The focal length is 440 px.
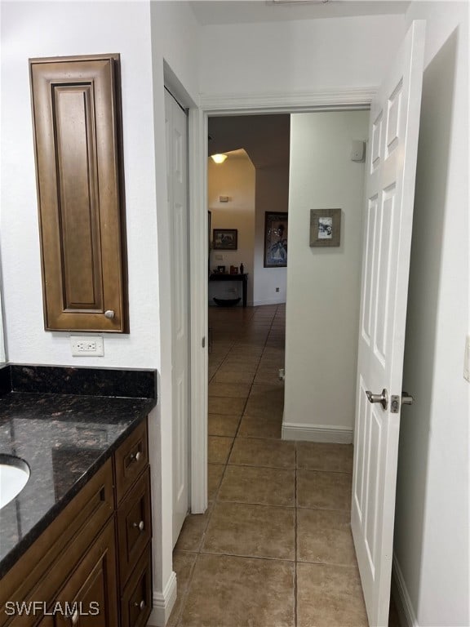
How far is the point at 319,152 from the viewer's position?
9.64 feet

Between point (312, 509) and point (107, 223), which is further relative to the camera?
point (312, 509)

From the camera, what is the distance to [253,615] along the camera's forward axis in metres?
1.76

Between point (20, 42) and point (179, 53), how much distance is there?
0.58m

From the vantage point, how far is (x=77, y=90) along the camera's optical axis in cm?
145

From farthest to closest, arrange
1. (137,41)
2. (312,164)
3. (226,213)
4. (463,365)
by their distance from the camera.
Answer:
(226,213) → (312,164) → (137,41) → (463,365)

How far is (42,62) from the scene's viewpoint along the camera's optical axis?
4.74 ft

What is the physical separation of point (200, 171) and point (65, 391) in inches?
46.3

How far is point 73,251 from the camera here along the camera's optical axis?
60.6 inches

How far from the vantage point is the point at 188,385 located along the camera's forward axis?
7.44 ft

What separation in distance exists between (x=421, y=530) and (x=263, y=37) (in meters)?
2.13

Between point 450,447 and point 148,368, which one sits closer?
point 450,447

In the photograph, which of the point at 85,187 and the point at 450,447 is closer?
the point at 450,447

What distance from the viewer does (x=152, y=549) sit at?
1.68 meters

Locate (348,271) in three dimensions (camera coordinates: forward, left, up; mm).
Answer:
(3020, -771, 287)

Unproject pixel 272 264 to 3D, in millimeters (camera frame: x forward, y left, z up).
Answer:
(9773, -837, 1071)

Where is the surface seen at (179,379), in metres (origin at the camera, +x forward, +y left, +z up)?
(2.10, 0.26, -0.31)

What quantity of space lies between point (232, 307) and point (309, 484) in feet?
22.9

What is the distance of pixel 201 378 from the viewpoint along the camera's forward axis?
228 centimetres

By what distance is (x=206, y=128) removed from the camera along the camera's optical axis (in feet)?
7.01

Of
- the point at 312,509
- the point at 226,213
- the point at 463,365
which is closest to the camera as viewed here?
the point at 463,365

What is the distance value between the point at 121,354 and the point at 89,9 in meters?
1.14

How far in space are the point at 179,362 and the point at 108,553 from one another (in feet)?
3.04
